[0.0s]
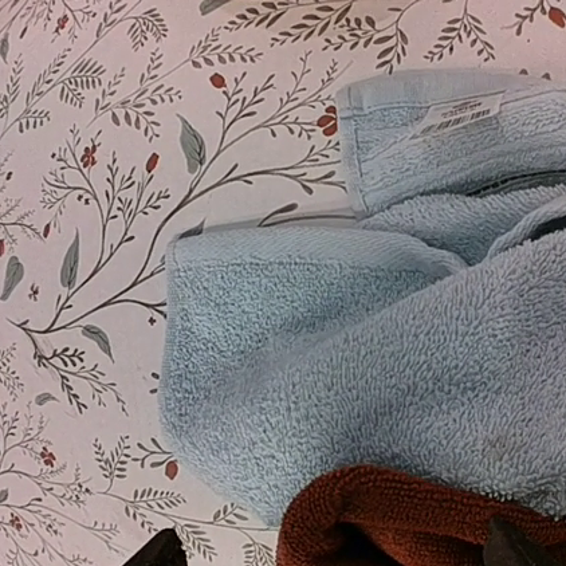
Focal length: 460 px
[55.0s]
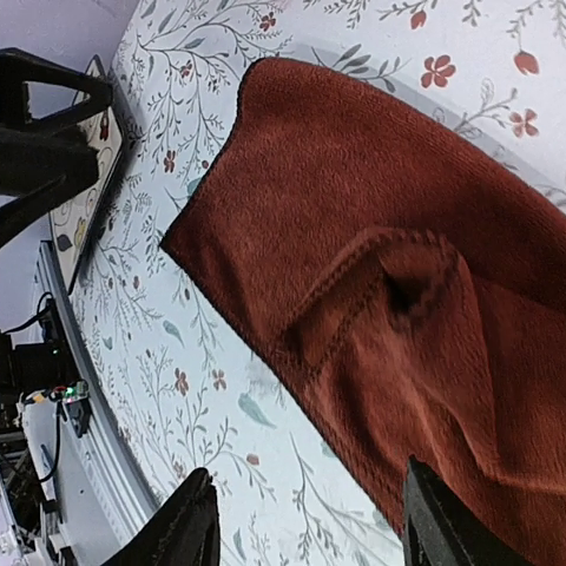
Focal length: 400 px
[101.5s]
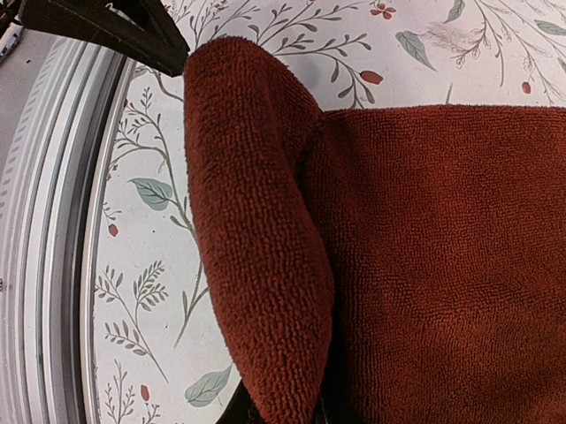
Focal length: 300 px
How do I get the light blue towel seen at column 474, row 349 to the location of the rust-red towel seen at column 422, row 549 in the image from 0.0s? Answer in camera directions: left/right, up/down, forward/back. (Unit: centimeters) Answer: left by 1.4 cm / down by 4.6 cm / back by 1.1 cm
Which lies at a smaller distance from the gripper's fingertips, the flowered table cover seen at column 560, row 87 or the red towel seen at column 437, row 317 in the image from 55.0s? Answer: the red towel
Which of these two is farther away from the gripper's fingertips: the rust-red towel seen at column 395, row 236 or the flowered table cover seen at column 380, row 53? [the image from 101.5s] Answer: the flowered table cover
